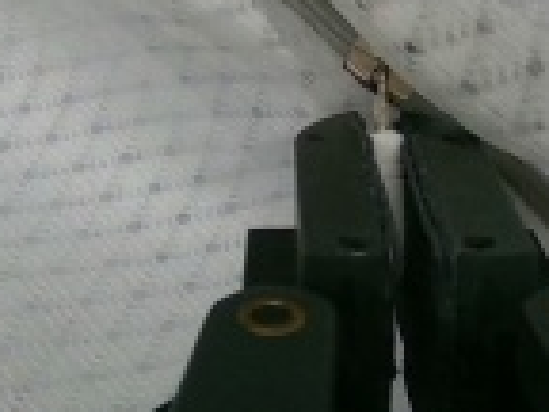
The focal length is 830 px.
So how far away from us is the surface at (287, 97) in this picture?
Roughly 11.6 cm from the viewpoint.
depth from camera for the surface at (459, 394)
Around 7.6 cm.
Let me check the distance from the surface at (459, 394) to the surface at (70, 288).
It comes to 6.1 cm.
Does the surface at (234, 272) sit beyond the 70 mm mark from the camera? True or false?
true
